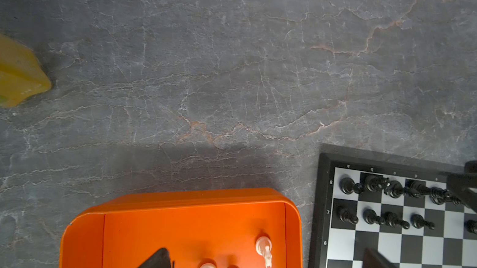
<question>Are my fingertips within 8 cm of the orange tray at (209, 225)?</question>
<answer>no</answer>
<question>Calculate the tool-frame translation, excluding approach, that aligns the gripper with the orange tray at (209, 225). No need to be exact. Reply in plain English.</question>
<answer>You'd move 6 cm left and 9 cm down.</answer>
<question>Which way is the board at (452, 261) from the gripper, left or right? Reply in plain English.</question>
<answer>Hmm, right.</answer>
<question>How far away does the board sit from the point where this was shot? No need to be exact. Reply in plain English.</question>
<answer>It's about 26 cm away.</answer>
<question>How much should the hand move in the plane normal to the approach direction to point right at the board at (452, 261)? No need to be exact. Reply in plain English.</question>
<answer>You'd move 24 cm right and 16 cm down.</answer>
